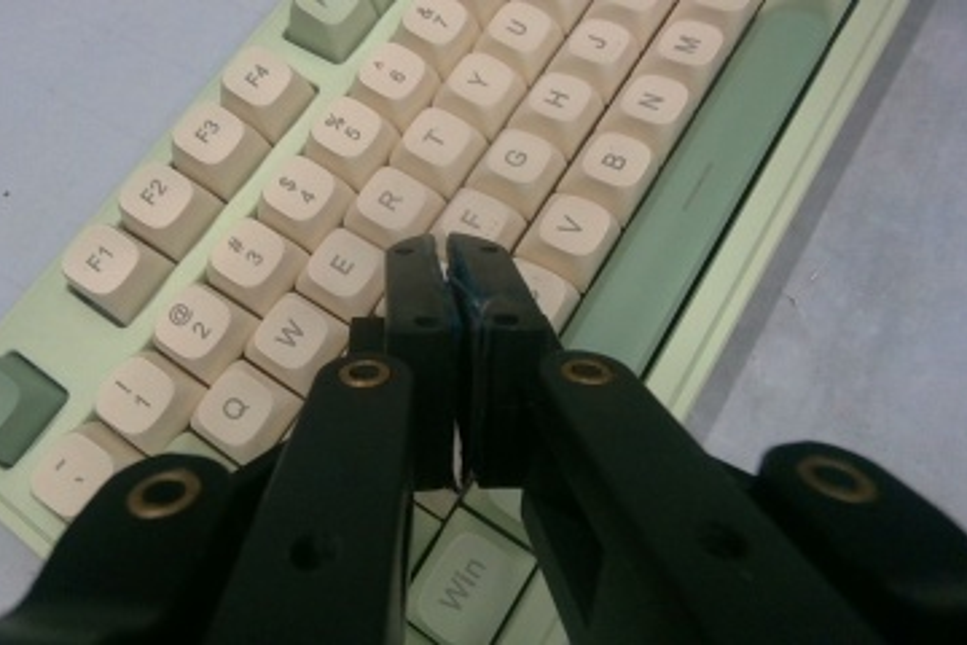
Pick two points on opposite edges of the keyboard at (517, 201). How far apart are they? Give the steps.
Real size: about 19.8 cm
Edges: (11, 309), (833, 134)
Apparent size = sqrt((833 - 11)^2 + (309 - 134)^2) = 840 px
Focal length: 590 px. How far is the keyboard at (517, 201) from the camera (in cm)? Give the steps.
Depth = focal length * real size / apparent size = 590 * 19.8 / 840 = 13.9 cm
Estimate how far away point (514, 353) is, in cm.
8.1
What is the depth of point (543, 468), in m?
0.08
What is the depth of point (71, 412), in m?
0.13
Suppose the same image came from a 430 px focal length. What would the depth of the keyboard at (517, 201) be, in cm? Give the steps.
Depth = focal length * real size / apparent size = 430 * 19.8 / 840 = 10.1 cm
